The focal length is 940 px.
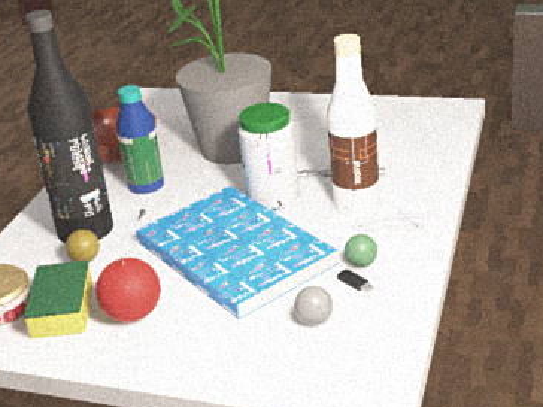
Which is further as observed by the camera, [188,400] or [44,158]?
[44,158]

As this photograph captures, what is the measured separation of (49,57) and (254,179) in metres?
0.30

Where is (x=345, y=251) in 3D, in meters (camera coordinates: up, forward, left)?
(-0.055, 1.101, -0.084)

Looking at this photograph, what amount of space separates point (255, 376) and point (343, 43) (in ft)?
1.31

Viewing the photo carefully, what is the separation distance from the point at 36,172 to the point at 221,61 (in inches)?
59.68

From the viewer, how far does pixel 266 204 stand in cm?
122.8

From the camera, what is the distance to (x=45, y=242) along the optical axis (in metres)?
1.22

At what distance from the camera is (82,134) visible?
3.750 feet

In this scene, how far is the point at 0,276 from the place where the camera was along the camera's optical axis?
1102mm

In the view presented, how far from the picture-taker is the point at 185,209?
4.007 feet

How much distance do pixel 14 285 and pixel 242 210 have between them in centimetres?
30.0

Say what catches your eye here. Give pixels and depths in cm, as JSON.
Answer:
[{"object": "ball", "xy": [82, 245], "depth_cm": 114.6}, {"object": "bottle", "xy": [137, 143], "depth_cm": 126.6}]

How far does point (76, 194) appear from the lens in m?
1.17

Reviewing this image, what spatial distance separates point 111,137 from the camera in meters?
1.45

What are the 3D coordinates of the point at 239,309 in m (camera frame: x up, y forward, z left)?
(-0.116, 1.047, 0.036)

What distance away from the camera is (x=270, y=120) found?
1.18 m
